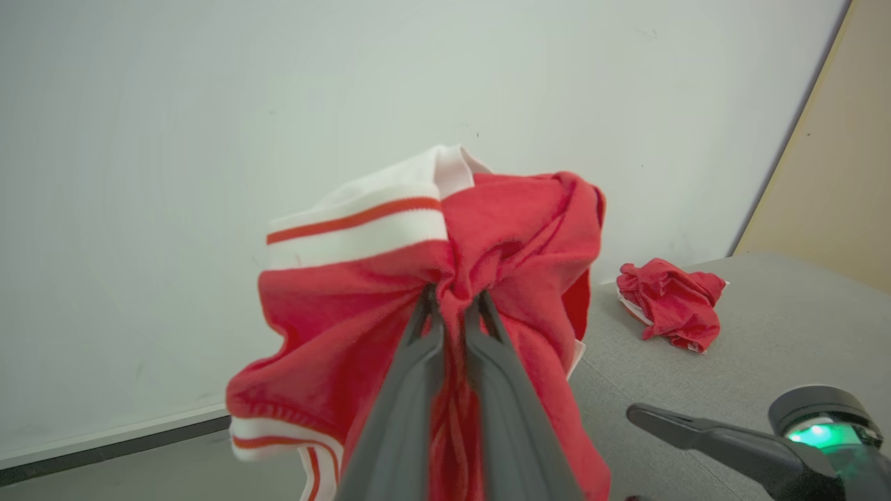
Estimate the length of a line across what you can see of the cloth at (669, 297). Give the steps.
Physical size ≈ 10.9 cm
Edges: (661, 335), (677, 268)
Apparent size = √((677 - 661)² + (335 - 268)²) = 69 px
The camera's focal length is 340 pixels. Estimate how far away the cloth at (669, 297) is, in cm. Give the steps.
Depth = focal length × physical size / apparent size = 340 × 10.9 / 69 = 53.7 cm
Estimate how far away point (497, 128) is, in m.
0.691
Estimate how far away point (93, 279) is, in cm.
48.1
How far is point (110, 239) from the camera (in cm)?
47.1
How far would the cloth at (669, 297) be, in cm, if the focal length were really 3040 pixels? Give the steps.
Depth = focal length × physical size / apparent size = 3040 × 10.9 / 69 = 480.2 cm
